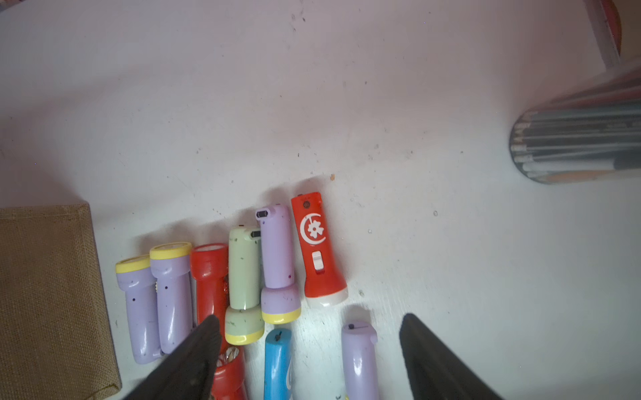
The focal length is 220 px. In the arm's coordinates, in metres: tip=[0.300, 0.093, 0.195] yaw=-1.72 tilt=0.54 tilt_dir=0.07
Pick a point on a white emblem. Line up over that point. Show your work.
White emblem: at (316, 229)
Where the gripper would land: (329, 258)
Error right in the image ≈ -0.014 m
Error up in the image ≈ 0.029 m
Image right, in the arm's axes = (cos(yaw), sin(yaw)) = (cos(-1.72), sin(-1.72)) = (-0.149, -0.989)
Image up, in the arm's axes = (-sin(yaw), cos(yaw)) = (0.989, -0.149)
Move = error right · image right + error up · image up = -0.014 · (-0.149, -0.989) + 0.029 · (0.989, -0.149) = (0.031, 0.010) m
New position = tip + move = (0.300, 0.093) + (0.031, 0.010) = (0.331, 0.103) m
Distance to move = √(0.031² + 0.010²) = 0.033 m
Lined up already (within 0.02 m)? 0.033 ≥ 0.02, so no
